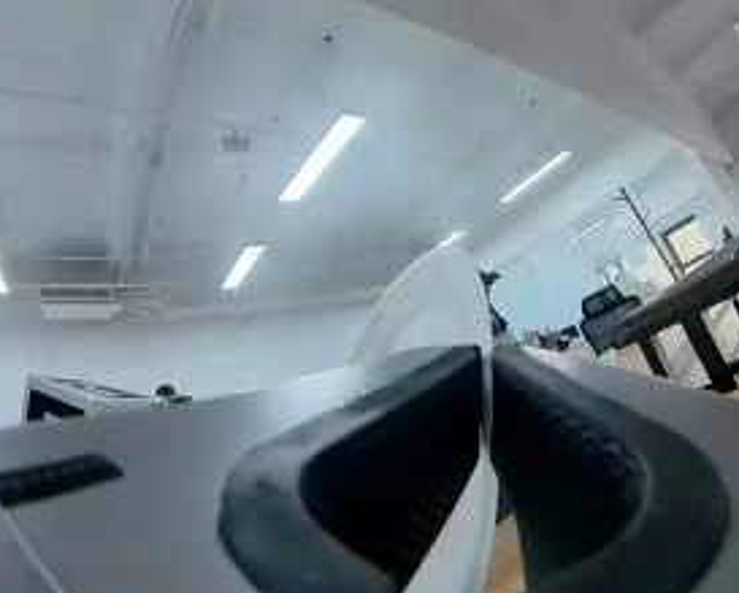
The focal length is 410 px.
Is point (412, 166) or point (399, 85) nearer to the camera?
point (399, 85)

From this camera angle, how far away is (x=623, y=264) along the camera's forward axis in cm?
534.3

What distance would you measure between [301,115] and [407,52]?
4.053ft

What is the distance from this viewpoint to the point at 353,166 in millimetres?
4976

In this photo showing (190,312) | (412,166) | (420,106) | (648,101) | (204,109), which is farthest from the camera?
(190,312)

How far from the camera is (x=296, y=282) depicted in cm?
694.0

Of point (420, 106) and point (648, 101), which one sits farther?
point (420, 106)

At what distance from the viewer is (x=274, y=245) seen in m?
6.368

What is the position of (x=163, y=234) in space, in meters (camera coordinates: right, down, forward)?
(-2.609, -0.648, 5.195)

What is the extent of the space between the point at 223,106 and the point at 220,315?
143.60 inches

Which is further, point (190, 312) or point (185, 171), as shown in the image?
point (190, 312)

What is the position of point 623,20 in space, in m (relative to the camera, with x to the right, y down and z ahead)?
(2.781, -2.974, 3.199)

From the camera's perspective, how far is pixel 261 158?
4.338 meters

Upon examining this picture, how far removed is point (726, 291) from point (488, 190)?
6085 mm

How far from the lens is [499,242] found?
673.6cm

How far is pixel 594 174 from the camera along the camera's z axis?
5.221 m

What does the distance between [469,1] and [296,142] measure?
326.9 cm

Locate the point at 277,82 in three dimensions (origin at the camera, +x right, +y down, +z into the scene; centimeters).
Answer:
(-89.2, -178.7, 330.7)

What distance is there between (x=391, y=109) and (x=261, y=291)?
3.717 meters

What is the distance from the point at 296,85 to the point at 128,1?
1.630m

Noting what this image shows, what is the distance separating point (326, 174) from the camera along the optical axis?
5.006m

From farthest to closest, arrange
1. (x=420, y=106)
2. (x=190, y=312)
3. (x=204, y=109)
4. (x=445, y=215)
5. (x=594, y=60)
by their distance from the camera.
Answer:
(x=445, y=215), (x=190, y=312), (x=420, y=106), (x=204, y=109), (x=594, y=60)

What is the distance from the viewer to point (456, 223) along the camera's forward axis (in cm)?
692.4
